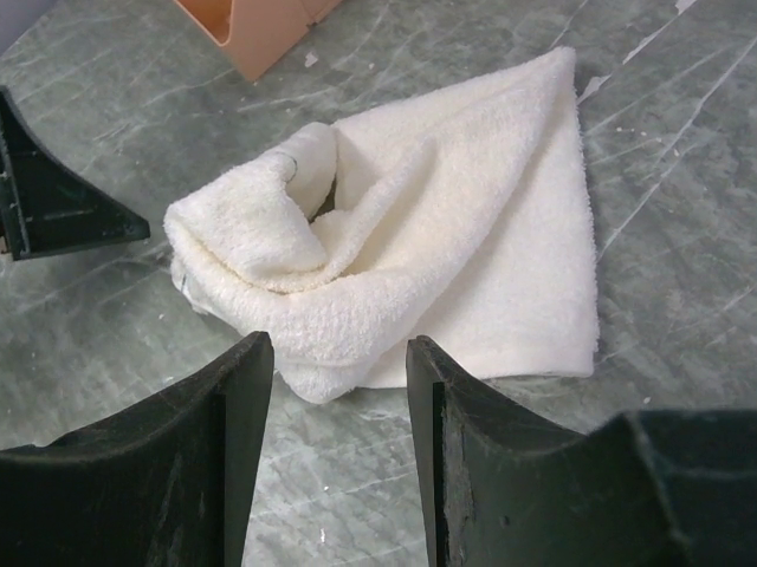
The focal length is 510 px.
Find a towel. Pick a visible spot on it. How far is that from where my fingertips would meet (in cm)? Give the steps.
Where the fingertips would meet: pixel (338, 345), depth ≈ 14.9 cm
Towel: pixel (447, 254), depth ≈ 29.4 cm
Ahead = object depth − fingertip depth = 29.4 − 14.9 = 14.5 cm
Right of the fingertips ≈ 5.7 cm
Down from the fingertips ≈ -3.4 cm
Straight-line distance = √(ahead² + right² + down²) = √(14.5² + 5.7² + (-3.4)²) = 15.9 cm
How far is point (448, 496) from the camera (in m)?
0.083
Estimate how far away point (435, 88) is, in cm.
35.1
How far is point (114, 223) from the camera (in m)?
0.344
